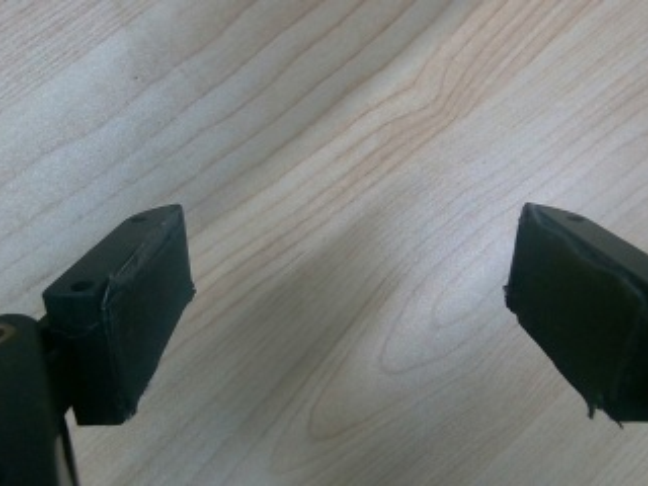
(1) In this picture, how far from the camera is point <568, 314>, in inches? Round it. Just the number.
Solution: 3
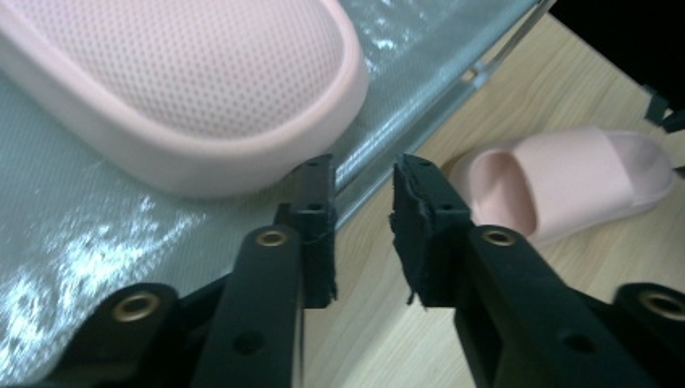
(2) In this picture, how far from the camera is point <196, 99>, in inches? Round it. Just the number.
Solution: 4
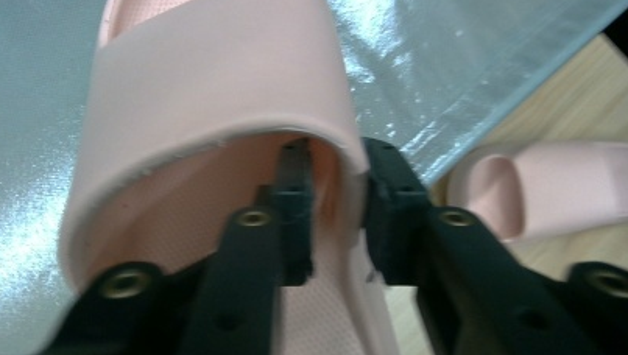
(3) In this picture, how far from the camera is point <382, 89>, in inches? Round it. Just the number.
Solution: 7
